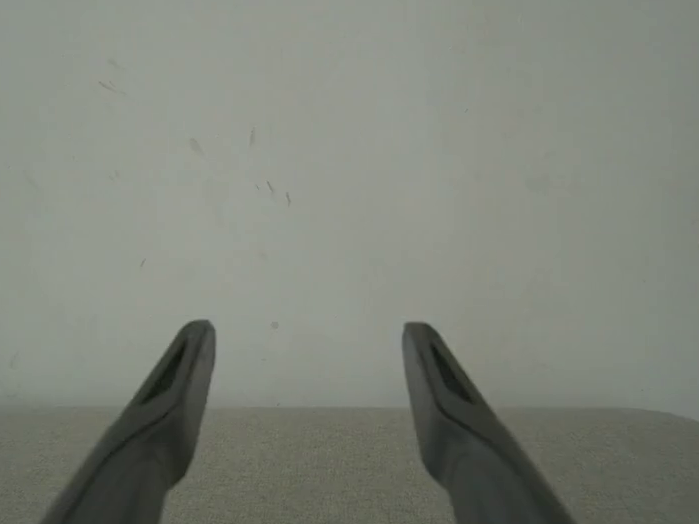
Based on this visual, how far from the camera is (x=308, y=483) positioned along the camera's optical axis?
1.190ft

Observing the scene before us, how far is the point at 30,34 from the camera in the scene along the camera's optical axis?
18.80 inches

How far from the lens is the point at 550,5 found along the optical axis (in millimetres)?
466

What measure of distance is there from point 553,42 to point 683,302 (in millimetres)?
314

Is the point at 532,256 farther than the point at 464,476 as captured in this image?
Yes

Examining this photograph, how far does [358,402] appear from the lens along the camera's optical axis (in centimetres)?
61.3

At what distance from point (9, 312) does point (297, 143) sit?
0.42 metres

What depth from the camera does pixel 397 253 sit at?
549mm

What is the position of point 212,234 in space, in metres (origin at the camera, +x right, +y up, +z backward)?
(-0.154, 0.031, -0.544)

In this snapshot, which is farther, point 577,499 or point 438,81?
point 438,81

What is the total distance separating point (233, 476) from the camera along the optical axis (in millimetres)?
368

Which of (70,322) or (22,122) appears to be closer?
(22,122)

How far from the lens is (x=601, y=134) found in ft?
1.65

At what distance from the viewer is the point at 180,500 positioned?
339mm

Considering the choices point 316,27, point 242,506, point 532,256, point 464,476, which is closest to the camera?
point 464,476

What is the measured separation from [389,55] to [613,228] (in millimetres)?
292

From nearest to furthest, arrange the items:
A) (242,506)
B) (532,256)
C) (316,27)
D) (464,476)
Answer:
(464,476), (242,506), (316,27), (532,256)

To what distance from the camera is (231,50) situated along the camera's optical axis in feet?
1.58

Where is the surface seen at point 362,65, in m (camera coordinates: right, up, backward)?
(0.011, 0.191, -0.485)

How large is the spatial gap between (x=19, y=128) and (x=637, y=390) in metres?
0.76

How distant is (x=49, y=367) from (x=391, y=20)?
58.0 centimetres

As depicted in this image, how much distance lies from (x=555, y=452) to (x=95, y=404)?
0.55m

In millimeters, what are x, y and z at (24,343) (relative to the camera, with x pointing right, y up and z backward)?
(-418, -105, -598)
